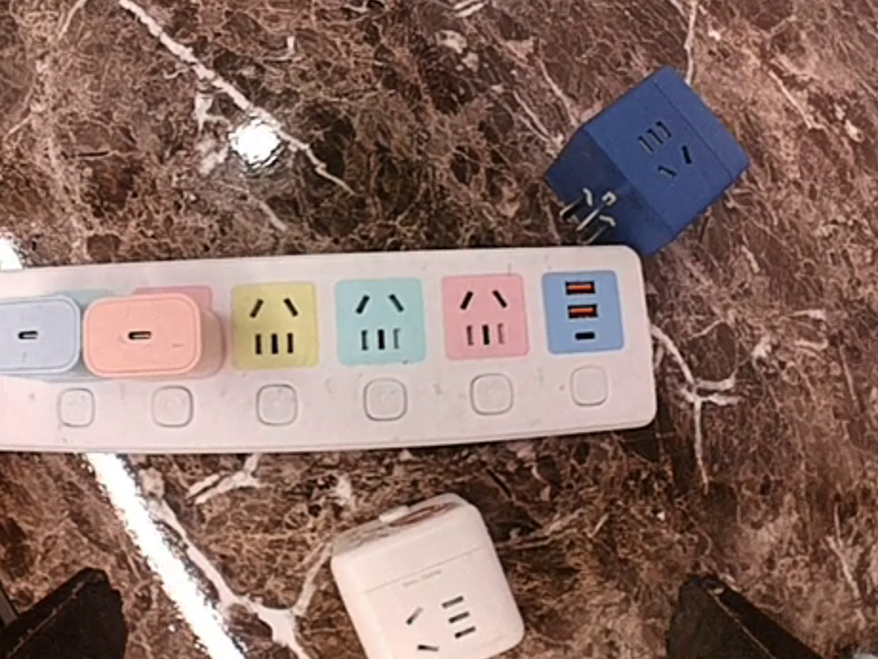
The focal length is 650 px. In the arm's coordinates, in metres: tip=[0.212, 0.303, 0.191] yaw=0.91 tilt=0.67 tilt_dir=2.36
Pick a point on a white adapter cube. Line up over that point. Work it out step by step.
White adapter cube: pixel (418, 572)
Going straight down, the gripper lands at: (362, 501)
Gap right in the picture ~ 0.017 m
Gap up in the picture ~ -0.020 m
Picture right, in the arm's axes = (cos(yaw), sin(yaw)) = (cos(0.91), sin(0.91)) = (0.614, 0.790)
Picture up, in the arm's axes = (-sin(yaw), cos(yaw)) = (-0.790, 0.614)
Move = gap right * picture right + gap up * picture up = 0.017 * (0.614, 0.790) + (-0.020) * (-0.790, 0.614) = (0.026, 0.001) m
Target = tip + move = (0.212, 0.303) + (0.026, 0.001) = (0.238, 0.304) m
Distance to move = sqrt(0.026**2 + 0.001**2) = 0.026 m
Lined up before the move (within 0.02 m)? 0.026 >= 0.02, so no
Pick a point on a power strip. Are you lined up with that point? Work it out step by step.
Power strip: pixel (418, 347)
Going straight down, the gripper lands at: (362, 501)
Gap right in the picture ~ 0.021 m
Gap up in the picture ~ 0.063 m
Picture right, in the arm's axes = (cos(yaw), sin(yaw)) = (cos(0.91), sin(0.91)) = (0.614, 0.790)
Picture up, in the arm's axes = (-sin(yaw), cos(yaw)) = (-0.790, 0.614)
Move = gap right * picture right + gap up * picture up = 0.021 * (0.614, 0.790) + 0.063 * (-0.790, 0.614) = (-0.037, 0.055) m
Target = tip + move = (0.212, 0.303) + (-0.037, 0.055) = (0.175, 0.358) m
Distance to move = sqrt((-0.037)**2 + 0.055**2) = 0.066 m
Lined up (within 0.02 m)? 0.066 >= 0.02, so no
